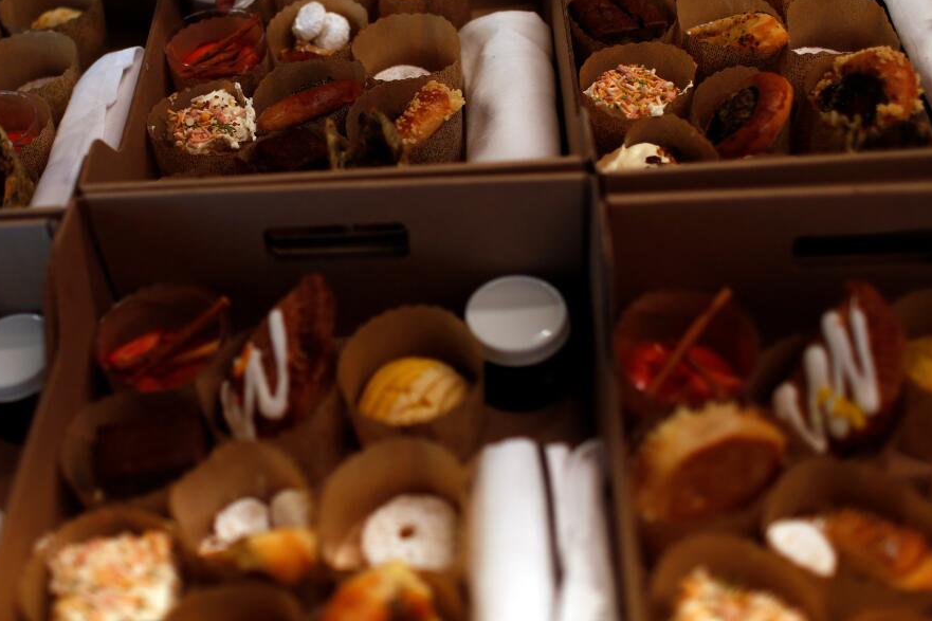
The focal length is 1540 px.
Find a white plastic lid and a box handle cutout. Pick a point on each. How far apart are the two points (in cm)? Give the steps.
White plastic lid: pixel (517, 321), depth ≈ 74.2 cm
Box handle cutout: pixel (874, 247), depth ≈ 74.4 cm
Difference across the image ≈ 17.7 cm
Depth difference = 74.4 − 74.2 = 0.2 cm
Distance = √(difference across the image² + depth difference²) = √(17.7² + 0.2²) = 17.7 cm
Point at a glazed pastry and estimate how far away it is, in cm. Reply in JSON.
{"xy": [846, 373], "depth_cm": 67.3}
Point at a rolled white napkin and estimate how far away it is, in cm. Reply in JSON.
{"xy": [90, 122], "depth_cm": 87.2}
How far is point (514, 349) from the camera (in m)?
0.73
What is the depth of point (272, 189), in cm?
74.5
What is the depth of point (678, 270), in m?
0.74
